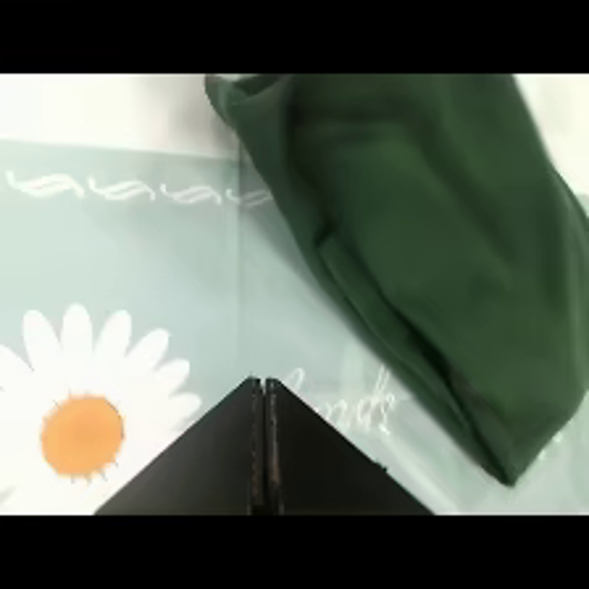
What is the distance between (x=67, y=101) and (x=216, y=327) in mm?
128

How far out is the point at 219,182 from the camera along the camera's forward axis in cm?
32.2

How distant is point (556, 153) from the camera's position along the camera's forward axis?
0.443 meters

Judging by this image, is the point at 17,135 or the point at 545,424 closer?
the point at 17,135

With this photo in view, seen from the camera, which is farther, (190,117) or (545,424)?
(545,424)

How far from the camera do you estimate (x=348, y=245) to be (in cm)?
36.0

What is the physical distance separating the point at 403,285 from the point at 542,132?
166mm

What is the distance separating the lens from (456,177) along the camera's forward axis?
38.5cm

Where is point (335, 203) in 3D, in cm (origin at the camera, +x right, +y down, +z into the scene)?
(3.4, -5.7, 35.4)

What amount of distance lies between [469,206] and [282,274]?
0.131 metres

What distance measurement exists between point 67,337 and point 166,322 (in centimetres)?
4.8

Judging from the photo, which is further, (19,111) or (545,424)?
(545,424)

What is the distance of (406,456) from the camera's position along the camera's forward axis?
39.3cm

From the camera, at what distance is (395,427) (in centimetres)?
38.8

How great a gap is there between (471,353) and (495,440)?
0.065m

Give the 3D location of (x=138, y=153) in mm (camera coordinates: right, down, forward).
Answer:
(-65, -72, 300)

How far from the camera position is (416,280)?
14.76 inches

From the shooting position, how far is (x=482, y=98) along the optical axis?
393 millimetres

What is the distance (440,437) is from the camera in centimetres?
40.7

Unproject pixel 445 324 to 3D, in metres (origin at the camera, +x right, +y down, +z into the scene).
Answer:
(0.104, 0.012, 0.385)

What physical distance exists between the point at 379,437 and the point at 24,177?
244mm
